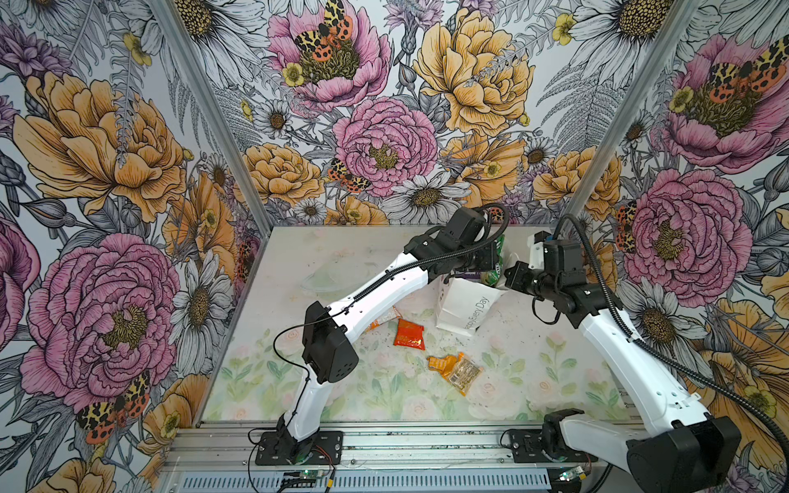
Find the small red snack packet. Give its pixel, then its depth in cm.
(407, 334), 92.3 cm
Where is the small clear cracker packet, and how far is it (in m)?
(465, 373), 0.857 m
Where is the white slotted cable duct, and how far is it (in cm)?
(520, 478), 72.2 cm
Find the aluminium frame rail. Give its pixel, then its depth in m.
(365, 444), 0.766 m
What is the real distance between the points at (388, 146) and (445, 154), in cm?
19.0
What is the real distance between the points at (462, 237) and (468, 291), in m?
0.201
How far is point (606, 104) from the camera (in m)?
0.922
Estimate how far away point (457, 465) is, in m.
0.736
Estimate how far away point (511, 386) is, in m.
0.851
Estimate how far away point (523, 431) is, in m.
0.771
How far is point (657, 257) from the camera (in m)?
0.836
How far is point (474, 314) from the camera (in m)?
0.837
